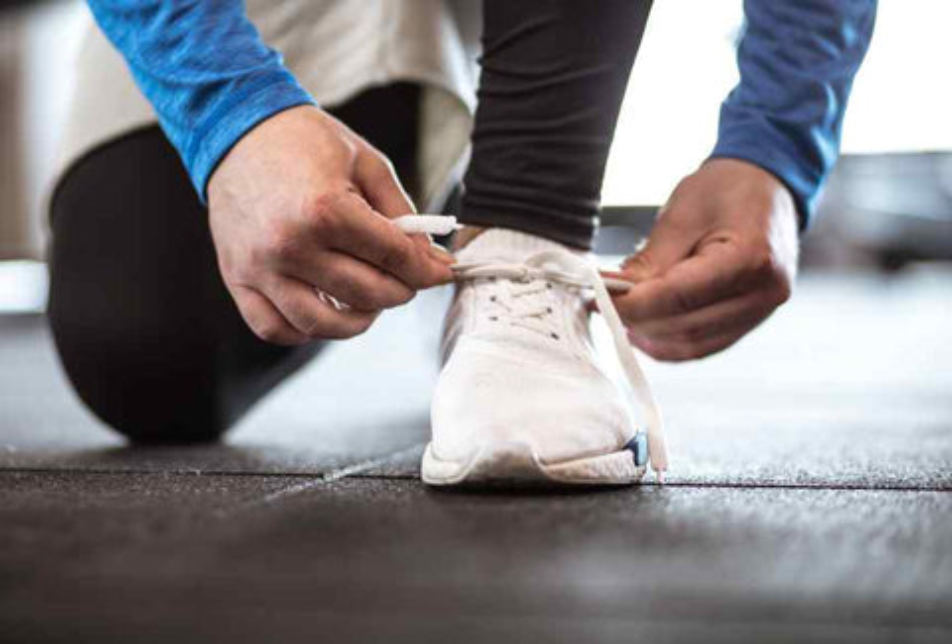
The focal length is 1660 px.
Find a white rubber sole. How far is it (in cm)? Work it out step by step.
Location: (528, 468)
Endpoints: (421, 468), (645, 468)
Size in the image = 645 - 421 = 224 px
True size ≈ 10.5 cm
Distance from the camera = focal length * true size / size in the image = 1660 * 10.5 / 224 = 77.8 cm
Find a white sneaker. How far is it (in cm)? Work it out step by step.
Location: (534, 375)
Endpoints: (494, 228), (564, 482)
Size in the image = sqrt((564 - 494)^2 + (482 - 228)^2) = 263 px
True size ≈ 12.9 cm
Distance from the camera = focal length * true size / size in the image = 1660 * 12.9 / 263 = 81.4 cm
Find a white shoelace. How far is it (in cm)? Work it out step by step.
Location: (540, 308)
Endpoints: (429, 214), (667, 450)
Size in the image = sqrt((667 - 429)^2 + (450 - 214)^2) = 335 px
True size ≈ 17.4 cm
Distance from the camera = focal length * true size / size in the image = 1660 * 17.4 / 335 = 86.2 cm
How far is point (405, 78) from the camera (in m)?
1.095
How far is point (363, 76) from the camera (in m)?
1.096
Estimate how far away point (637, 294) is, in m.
0.874
